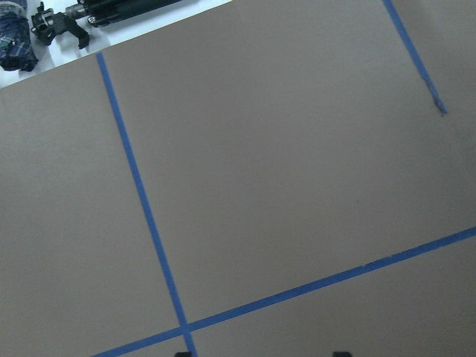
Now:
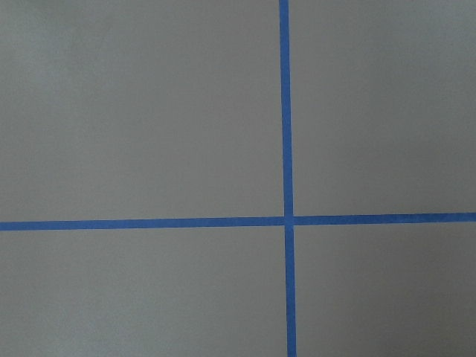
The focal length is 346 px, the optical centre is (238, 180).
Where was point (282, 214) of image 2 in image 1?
[178, 325]
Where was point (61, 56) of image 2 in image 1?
out of view
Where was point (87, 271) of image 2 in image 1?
out of view
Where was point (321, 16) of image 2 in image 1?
[163, 155]
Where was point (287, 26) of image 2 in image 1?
[139, 170]
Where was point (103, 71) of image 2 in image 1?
[5, 248]
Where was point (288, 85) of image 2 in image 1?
[152, 215]
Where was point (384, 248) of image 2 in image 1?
[270, 329]
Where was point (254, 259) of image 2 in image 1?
out of view
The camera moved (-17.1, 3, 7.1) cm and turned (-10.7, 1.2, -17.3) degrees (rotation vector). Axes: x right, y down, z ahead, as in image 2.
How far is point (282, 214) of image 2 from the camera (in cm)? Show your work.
Same point in image 1: (178, 325)
Lens distortion: small
Corrected for the turn = (178, 325) rotated by (10.7, -1.2, 17.3) degrees = (145, 231)
Disparity in x = 145 - 282 = -137 px
Pixels from centre = 145 - 238 = -93 px
Depth = (focal length * move right - pixels from centre * move ahead) / disparity = (346 * (-17.1) - (-93) * 7.1) / (-137) = (-5916.6 - (-660.3)) / (-137) = -5256.3 / (-137) = 38.4 cm
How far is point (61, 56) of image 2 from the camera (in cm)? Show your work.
Same point in image 1: out of view, so can't triangulate
Depth: about 38.7 cm
